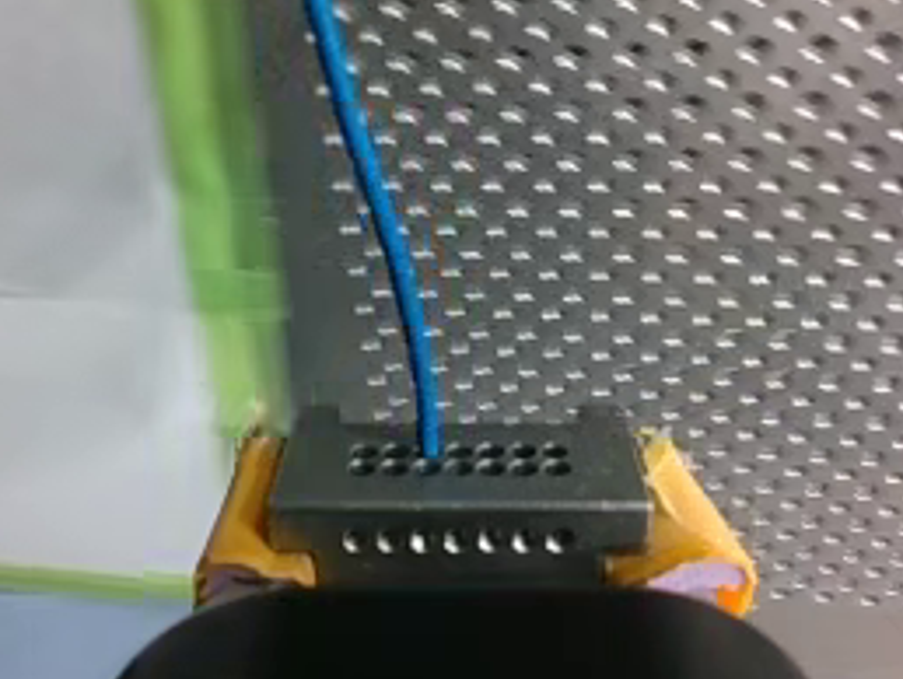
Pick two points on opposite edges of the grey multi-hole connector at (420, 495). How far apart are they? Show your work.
Actual size: about 4.4 cm
Opposite edges: (271, 495), (645, 495)
Apparent size = 645 - 271 = 374 px
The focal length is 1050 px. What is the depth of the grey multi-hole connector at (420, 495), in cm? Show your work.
Depth = focal length * actual size / apparent size = 1050 * 4.4 / 374 = 12.4 cm
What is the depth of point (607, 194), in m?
0.392
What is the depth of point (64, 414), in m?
0.533
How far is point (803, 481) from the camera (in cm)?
45.6
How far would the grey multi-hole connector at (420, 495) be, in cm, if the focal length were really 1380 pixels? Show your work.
Depth = focal length * actual size / apparent size = 1380 * 4.4 / 374 = 16.2 cm
